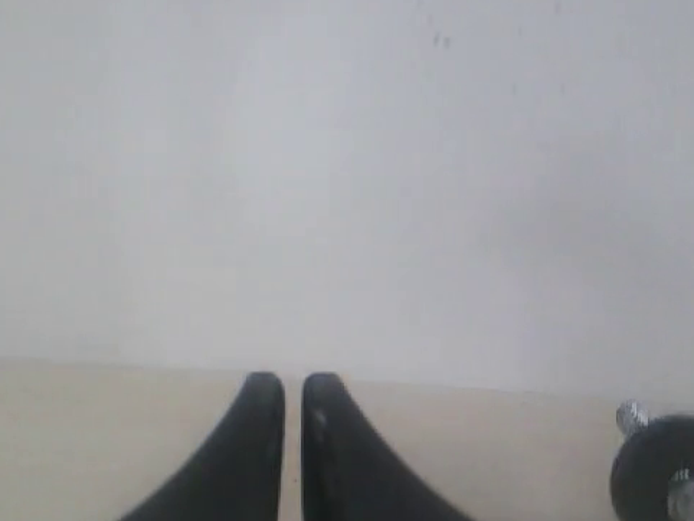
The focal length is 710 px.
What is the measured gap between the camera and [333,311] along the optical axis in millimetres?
667

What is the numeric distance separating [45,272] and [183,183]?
0.524 feet

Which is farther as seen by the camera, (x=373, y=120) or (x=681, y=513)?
(x=373, y=120)

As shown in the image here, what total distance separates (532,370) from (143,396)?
0.365 meters

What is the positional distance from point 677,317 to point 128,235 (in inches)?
19.99

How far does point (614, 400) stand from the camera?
69.6 cm

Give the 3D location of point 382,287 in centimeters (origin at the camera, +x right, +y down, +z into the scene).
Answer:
(3.3, 2.5, 66.0)

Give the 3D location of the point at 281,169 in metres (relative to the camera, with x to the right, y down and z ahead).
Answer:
(-0.058, -0.081, 0.622)

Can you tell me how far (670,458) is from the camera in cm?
47.6

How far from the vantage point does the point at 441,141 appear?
620 millimetres

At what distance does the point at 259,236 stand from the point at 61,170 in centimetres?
18.5

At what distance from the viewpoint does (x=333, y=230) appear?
2.105 feet

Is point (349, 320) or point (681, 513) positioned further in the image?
point (349, 320)

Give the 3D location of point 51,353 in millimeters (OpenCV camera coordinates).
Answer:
(-289, 91, 678)

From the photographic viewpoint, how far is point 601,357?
68.6 centimetres

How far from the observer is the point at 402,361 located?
68.5cm

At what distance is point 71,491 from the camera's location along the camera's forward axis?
19.80 inches

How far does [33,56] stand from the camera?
58.5 centimetres

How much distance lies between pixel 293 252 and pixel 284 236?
1.7cm

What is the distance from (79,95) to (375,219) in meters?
0.277
